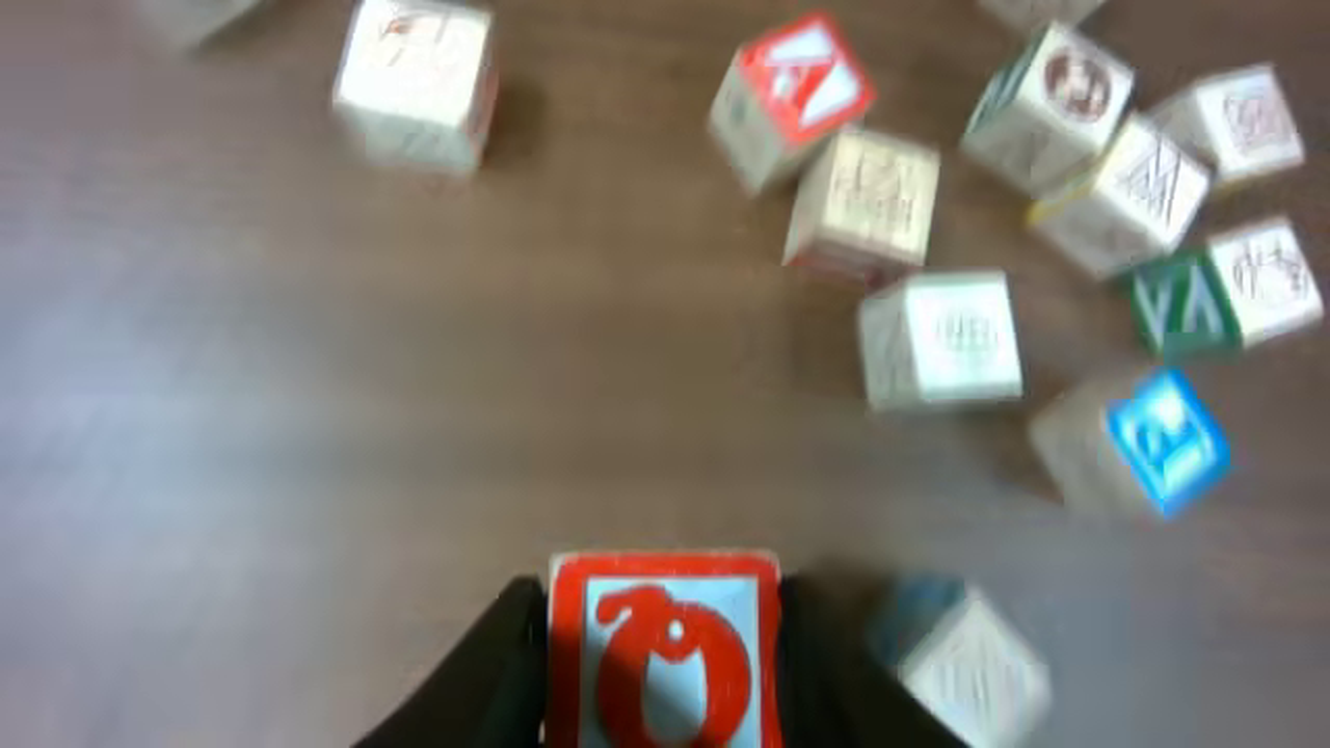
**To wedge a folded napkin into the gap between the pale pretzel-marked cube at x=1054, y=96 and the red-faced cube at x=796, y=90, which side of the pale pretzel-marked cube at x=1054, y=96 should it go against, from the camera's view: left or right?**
left

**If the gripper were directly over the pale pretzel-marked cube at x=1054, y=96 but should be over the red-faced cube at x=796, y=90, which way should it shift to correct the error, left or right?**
left

